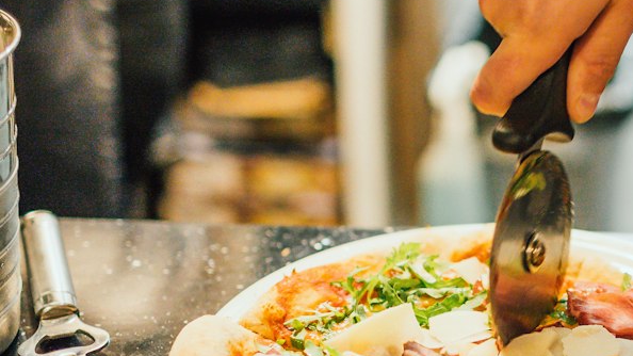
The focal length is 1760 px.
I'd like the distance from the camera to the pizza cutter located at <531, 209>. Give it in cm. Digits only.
83.7
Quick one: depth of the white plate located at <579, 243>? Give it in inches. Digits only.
38.0
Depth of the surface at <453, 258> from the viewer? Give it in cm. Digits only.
94.5
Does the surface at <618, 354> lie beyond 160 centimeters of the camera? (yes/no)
no
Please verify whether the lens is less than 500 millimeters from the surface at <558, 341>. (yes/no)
no
